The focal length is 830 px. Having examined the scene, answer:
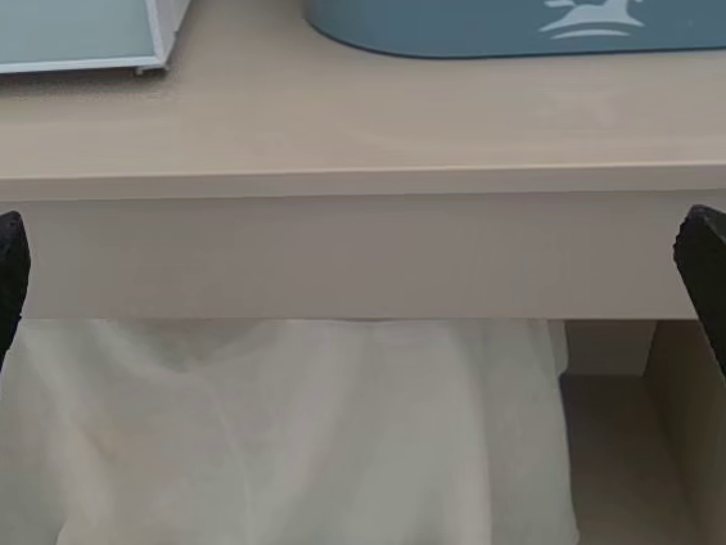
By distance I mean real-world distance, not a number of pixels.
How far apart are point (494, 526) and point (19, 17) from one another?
1.790 ft

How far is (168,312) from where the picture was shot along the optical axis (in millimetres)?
482

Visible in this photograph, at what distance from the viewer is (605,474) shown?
867 millimetres

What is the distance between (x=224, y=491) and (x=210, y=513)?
0.03m

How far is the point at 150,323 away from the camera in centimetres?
62.4

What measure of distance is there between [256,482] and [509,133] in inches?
14.82

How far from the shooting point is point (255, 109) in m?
0.47

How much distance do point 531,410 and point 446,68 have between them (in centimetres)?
31.4

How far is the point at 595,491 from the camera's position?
0.85m

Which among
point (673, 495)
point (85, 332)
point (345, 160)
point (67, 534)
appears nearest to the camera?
point (345, 160)

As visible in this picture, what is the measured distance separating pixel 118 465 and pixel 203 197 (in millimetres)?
358

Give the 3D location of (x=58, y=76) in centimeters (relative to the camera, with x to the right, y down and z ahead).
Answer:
(-18.9, -12.2, 50.4)

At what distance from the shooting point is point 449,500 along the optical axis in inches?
27.27

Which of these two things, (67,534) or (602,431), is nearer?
(67,534)

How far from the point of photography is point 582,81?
1.579 ft

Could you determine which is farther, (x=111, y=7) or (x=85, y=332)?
(x=85, y=332)

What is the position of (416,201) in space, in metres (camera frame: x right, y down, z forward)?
(0.026, -0.036, 0.425)

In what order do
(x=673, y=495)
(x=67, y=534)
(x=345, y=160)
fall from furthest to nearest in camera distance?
(x=673, y=495), (x=67, y=534), (x=345, y=160)

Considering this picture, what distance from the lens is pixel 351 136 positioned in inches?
17.29

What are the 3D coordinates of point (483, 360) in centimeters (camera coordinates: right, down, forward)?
(8.9, 6.5, 64.1)

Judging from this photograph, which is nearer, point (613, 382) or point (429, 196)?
point (429, 196)

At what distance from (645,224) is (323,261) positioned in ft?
0.54

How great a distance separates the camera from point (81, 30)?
0.47 meters
